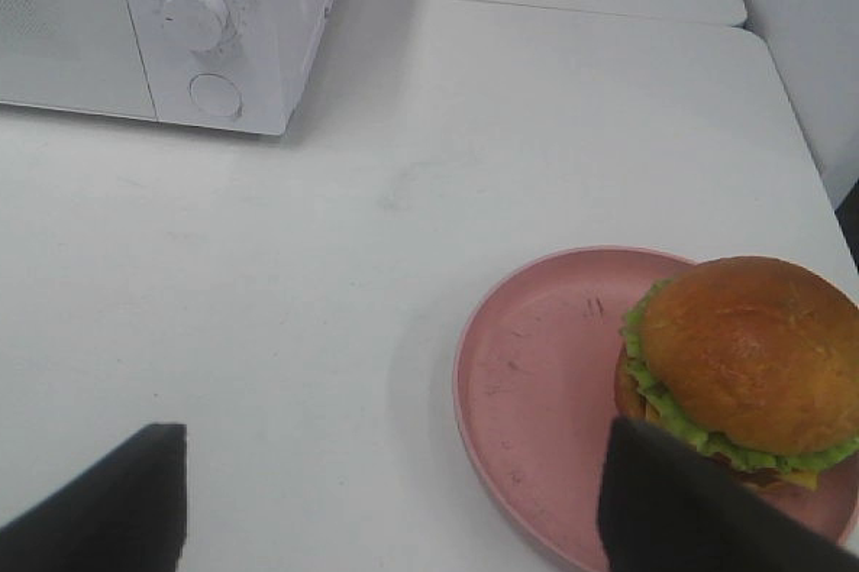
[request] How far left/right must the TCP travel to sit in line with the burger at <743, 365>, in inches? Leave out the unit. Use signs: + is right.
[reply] +6.1
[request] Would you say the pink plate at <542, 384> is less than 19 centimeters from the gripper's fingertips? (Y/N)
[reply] N
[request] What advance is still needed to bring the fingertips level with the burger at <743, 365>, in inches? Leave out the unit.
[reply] 7.1
